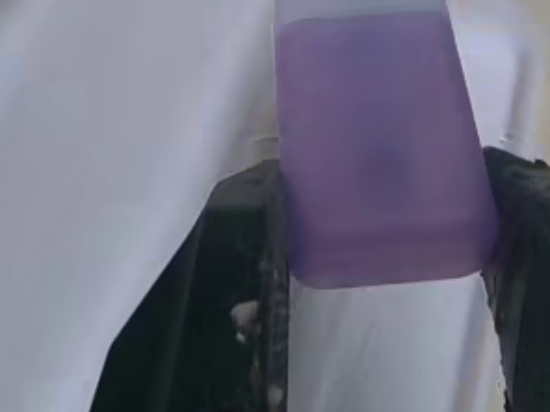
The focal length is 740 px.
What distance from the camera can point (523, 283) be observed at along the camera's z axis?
0.08 meters

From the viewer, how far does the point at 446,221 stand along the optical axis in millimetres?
85

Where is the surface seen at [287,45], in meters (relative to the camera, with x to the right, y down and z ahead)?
(0.002, -0.024, 0.106)

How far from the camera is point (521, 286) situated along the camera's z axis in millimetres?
77

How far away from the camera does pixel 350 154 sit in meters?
0.09

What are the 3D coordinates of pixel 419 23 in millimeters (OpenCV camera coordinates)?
(21, -27, 103)

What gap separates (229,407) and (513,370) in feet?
0.12

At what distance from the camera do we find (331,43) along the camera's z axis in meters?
0.10

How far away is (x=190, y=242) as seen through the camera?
7.6 centimetres

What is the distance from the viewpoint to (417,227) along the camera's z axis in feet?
0.28

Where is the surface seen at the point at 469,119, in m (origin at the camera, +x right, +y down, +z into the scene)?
(0.026, -0.012, 0.096)

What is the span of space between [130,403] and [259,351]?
0.01 metres

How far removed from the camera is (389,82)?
9.7 cm

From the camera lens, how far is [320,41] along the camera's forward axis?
0.10m
